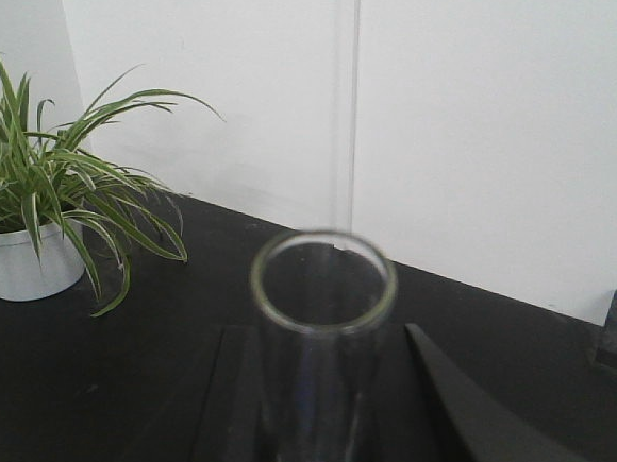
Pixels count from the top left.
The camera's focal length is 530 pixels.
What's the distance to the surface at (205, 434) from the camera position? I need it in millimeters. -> 82 mm
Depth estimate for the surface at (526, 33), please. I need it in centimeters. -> 66.9 cm
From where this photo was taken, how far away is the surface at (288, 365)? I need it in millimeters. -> 84 mm
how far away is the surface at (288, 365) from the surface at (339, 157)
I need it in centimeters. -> 83.1 cm
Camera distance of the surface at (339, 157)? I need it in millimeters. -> 899 mm
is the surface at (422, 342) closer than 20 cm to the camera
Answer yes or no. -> Yes
